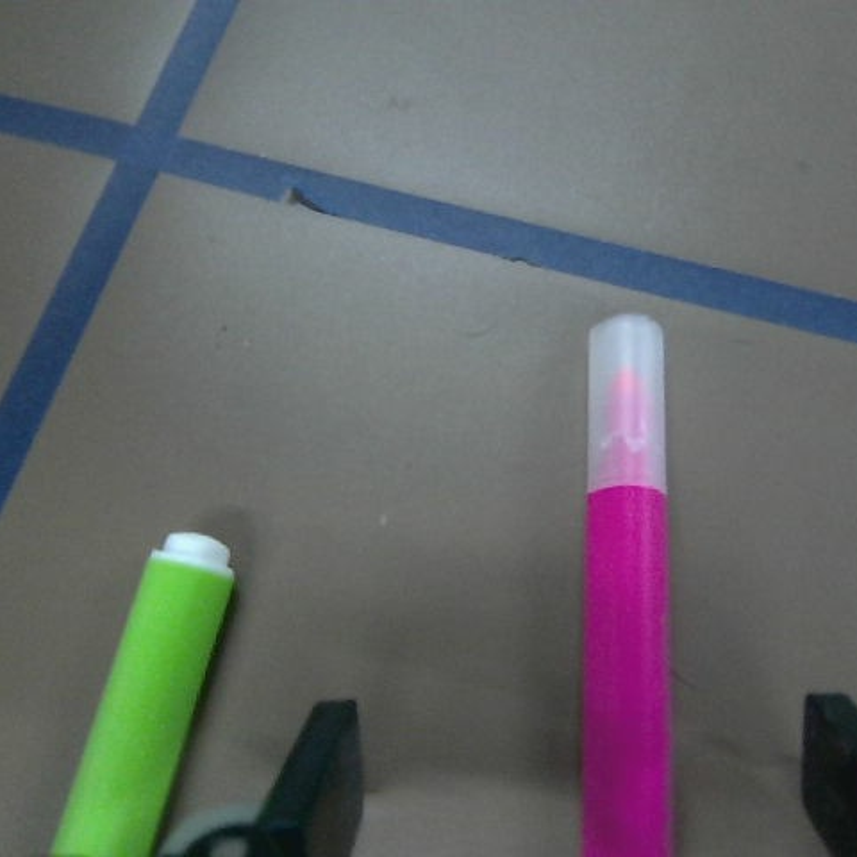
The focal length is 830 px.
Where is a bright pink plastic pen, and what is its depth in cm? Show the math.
Position in the image: (625, 588)
Opposite edges: (586, 586), (668, 586)
Size in the image = 668 - 586 = 82 px
Real size ≈ 1.5 cm
Depth = focal length * real size / size in the image = 830 * 1.5 / 82 = 15.2 cm
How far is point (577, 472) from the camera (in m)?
0.17
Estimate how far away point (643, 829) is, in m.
0.14
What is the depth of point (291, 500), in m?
0.17
